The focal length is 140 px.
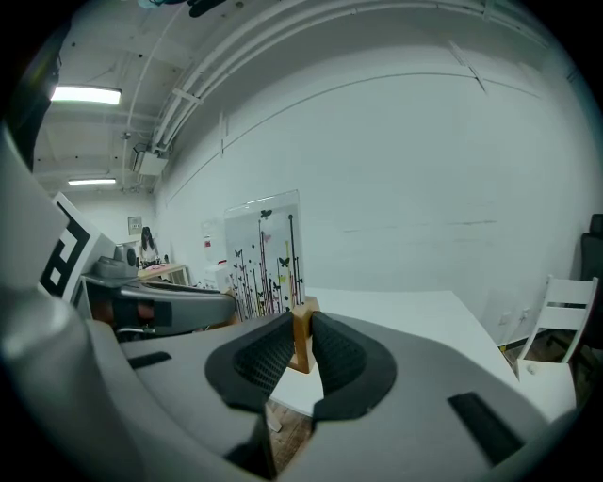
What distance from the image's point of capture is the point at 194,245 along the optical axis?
1.89m

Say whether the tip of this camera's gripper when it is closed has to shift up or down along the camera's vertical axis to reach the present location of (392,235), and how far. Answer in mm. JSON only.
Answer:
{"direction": "up", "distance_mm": 82}

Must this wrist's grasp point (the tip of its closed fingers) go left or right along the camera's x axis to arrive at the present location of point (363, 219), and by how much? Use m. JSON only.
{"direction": "right", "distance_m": 0.380}

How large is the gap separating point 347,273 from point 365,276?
0.12 m

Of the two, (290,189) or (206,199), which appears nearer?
(290,189)

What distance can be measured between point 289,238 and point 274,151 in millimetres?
1215

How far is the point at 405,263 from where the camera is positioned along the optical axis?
74.3 cm

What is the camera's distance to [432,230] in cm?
64.7

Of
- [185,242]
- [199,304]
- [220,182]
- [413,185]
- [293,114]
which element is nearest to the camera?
[199,304]

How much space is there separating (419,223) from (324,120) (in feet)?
3.03

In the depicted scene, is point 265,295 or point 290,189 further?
point 290,189

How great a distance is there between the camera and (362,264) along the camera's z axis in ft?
2.86

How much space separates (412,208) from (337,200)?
453 millimetres

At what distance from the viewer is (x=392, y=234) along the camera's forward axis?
763 mm

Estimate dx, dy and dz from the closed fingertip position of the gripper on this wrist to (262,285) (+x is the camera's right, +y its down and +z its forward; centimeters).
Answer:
(-2.7, -1.4, 1.0)

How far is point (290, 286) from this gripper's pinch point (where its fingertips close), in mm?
17

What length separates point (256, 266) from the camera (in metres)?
0.12

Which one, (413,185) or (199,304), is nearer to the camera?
(199,304)

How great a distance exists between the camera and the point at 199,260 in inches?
73.78

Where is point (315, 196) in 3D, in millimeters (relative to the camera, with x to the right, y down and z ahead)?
(86, -306, 955)

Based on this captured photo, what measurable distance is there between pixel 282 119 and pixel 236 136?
1.890 feet

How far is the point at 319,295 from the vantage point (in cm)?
74.8

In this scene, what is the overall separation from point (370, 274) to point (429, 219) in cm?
48.3

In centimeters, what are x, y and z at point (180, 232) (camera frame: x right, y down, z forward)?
(-225.0, -15.8, 215.8)

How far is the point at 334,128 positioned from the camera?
81.6 cm

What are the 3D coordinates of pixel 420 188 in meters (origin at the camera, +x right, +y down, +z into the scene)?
(0.672, -0.296, 0.650)

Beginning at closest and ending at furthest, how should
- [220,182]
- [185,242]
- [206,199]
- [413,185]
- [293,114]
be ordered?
[413,185], [293,114], [220,182], [206,199], [185,242]
